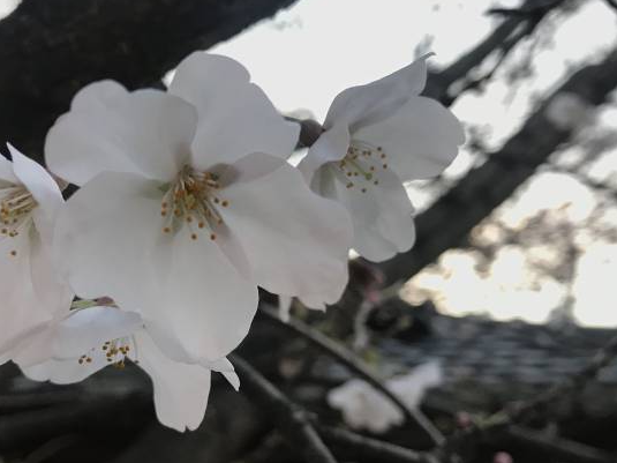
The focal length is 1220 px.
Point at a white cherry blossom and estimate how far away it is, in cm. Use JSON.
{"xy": [192, 206], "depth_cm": 14.8}
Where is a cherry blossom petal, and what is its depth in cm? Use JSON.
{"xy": [287, 231], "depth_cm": 14.5}
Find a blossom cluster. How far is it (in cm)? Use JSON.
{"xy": [158, 219], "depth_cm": 14.8}
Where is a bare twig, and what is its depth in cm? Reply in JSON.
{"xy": [595, 360], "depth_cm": 27.0}
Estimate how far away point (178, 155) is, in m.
0.144
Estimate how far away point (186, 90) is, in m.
0.140
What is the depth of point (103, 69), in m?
0.191
